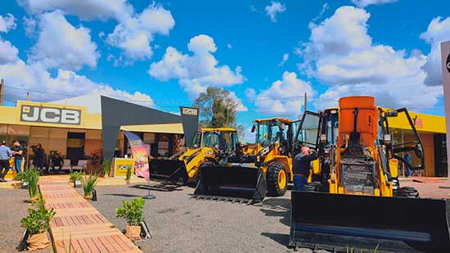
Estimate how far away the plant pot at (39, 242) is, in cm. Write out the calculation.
Endpoints: (27, 243), (49, 238)
Real size ≈ 33.6 cm
Apparent size = √((49 − 27)² + (243 − 238)²) = 23 px
Focal length ≈ 320 px
Depth = focal length × real size ÷ apparent size = 320 × 33.6 ÷ 23 = 467.5 cm
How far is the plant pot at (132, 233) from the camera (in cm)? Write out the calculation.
Endpoints: (125, 232), (140, 232)
Real size ≈ 25.9 cm
Apparent size = 140 − 125 = 15 px
Depth = focal length × real size ÷ apparent size = 320 × 25.9 ÷ 15 = 552.5 cm
